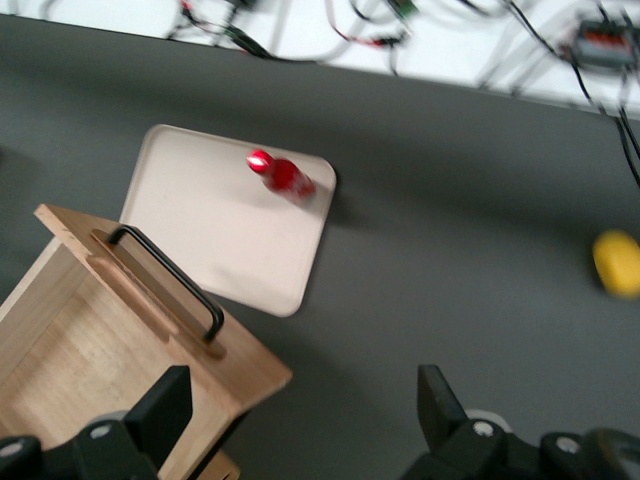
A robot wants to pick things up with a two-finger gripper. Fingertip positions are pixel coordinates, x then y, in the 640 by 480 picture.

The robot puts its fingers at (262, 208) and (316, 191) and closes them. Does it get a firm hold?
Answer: No

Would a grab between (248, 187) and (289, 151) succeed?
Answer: Yes

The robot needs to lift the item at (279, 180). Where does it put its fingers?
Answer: [[259, 185], [283, 155]]

